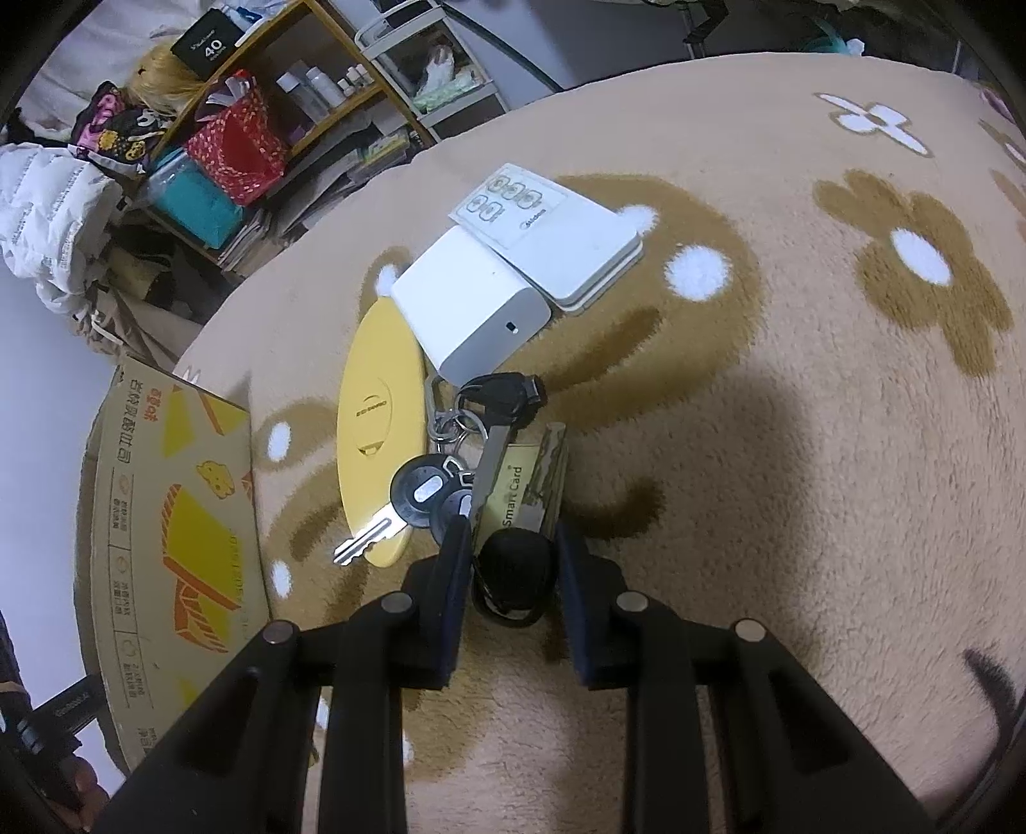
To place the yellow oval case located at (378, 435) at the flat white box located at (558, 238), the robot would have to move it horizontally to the right in the image.
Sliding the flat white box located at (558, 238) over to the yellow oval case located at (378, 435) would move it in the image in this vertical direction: down.
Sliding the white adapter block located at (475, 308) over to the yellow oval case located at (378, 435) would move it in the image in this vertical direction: down.
